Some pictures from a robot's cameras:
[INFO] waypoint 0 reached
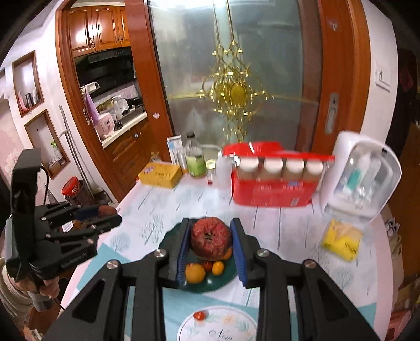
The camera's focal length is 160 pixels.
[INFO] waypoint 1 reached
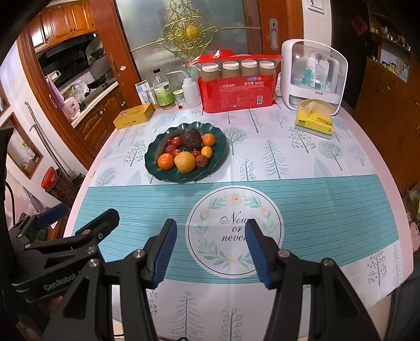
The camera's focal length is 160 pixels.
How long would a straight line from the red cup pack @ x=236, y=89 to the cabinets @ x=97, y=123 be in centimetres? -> Best guess: 145.3 centimetres.
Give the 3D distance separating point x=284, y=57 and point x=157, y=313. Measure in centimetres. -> I get 80.1 centimetres.
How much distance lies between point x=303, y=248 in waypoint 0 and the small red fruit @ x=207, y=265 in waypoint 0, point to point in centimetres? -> Estimated: 28.5 centimetres.
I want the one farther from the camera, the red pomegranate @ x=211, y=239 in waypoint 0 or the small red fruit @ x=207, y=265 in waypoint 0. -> That would be the small red fruit.
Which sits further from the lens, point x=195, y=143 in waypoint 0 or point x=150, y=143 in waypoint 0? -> Point x=150, y=143 in waypoint 0 sits farther back.
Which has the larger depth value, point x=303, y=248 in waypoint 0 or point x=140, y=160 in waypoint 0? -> Point x=140, y=160 in waypoint 0, it's more distant.
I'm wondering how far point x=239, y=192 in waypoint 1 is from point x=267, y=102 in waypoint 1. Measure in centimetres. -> I'd say 41.2 centimetres.
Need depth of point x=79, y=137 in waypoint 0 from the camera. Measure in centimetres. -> Roughly 101.0 centimetres.
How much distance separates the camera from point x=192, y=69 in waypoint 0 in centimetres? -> It's about 48.8 centimetres away.
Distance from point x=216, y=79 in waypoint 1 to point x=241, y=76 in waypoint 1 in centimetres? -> Close to 8.6 centimetres.
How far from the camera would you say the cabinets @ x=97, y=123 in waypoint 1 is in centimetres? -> About 123.7 centimetres from the camera.
